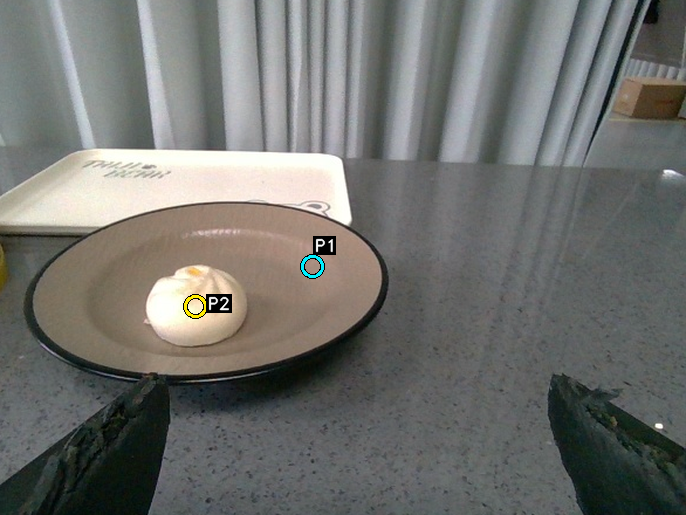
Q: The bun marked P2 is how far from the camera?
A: 10.2 inches.
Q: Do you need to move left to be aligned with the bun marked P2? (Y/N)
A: Y.
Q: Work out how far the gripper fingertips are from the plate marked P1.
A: 9.8 inches.
